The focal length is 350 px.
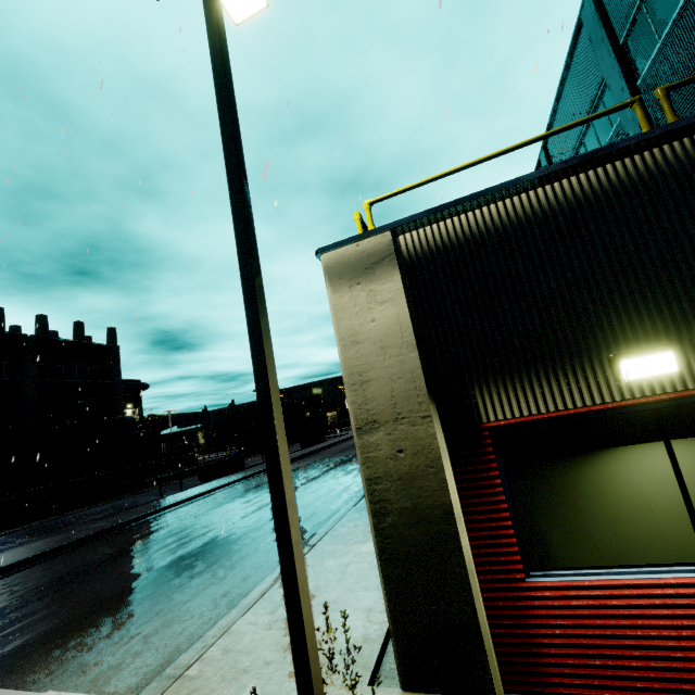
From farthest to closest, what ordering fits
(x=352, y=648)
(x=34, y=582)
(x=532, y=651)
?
1. (x=34, y=582)
2. (x=352, y=648)
3. (x=532, y=651)

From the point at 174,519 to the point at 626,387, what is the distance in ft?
57.7

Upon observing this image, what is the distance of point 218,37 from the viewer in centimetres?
441

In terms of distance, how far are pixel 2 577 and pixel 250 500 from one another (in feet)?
27.8

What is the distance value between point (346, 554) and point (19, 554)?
1427 cm

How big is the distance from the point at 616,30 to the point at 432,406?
1478cm

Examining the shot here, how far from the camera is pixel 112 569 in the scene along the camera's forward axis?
10.1 m

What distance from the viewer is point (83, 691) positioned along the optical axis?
4.93m

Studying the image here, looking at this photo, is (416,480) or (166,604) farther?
(166,604)

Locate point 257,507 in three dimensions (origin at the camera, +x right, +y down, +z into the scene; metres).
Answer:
(-3.79, 6.77, 14.69)

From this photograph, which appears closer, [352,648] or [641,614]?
[641,614]

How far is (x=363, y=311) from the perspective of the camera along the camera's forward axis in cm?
417

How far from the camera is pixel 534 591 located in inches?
135

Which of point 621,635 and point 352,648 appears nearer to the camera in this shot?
point 621,635

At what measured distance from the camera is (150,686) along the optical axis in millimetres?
4309

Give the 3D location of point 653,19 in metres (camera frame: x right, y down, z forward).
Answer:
(8.34, -8.97, 9.48)

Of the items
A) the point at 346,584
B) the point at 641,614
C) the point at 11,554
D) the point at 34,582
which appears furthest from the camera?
the point at 11,554

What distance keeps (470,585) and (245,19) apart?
9.02 m

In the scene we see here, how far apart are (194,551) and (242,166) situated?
10856 mm

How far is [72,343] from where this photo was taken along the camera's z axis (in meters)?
34.4

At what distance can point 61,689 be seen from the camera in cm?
507

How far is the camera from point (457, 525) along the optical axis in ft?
11.7

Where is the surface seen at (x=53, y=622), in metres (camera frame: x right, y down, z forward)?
(-6.20, 5.81, 7.34)
